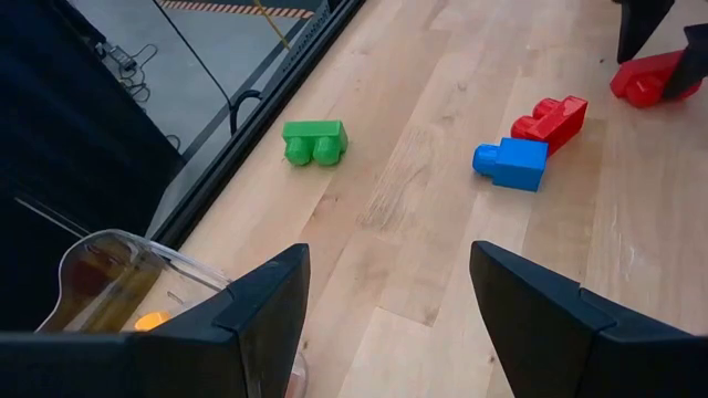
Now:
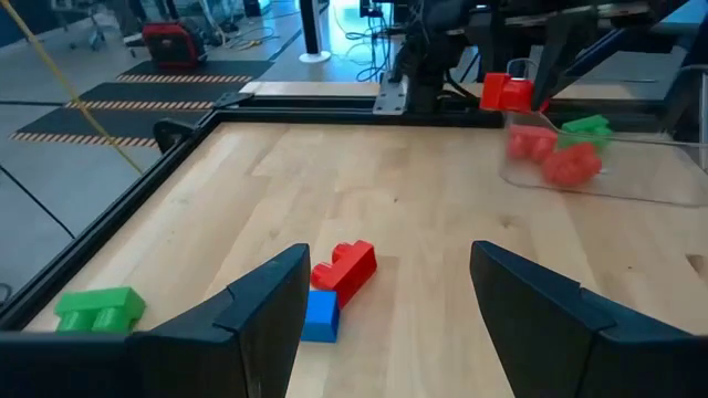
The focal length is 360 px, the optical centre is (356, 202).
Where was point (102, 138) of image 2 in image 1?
[232, 8]
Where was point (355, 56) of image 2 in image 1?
out of view
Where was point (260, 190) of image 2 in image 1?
[441, 45]
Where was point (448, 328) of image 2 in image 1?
[666, 195]
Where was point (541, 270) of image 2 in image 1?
on the gripper
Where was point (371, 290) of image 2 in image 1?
[573, 149]
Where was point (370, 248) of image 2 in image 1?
[583, 104]
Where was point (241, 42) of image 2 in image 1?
out of view
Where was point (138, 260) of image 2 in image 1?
[332, 104]
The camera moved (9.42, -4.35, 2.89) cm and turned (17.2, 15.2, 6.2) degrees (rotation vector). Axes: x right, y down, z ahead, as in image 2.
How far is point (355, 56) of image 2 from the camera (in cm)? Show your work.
In image 1: out of view, so can't triangulate
Estimated depth ≈ 351.2 cm
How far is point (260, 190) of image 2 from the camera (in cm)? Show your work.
In image 1: (441, 45)
Lens distortion: small
With the camera's turn undone = (441, 45) rotated by (-17.2, -15.2, -6.2) degrees = (331, 162)
Parallax in x = 331 - 260 = 71 px
Pixels from centre = 331 - 356 = -25 px
Depth = (focal length * move right - pixels from centre * move ahead) / parallax = (360 * 9.42 - (-25) * 2.89) / 71 = (3391.2 - (-72.25)) / 71 = 3463.45 / 71 = 48.8 cm
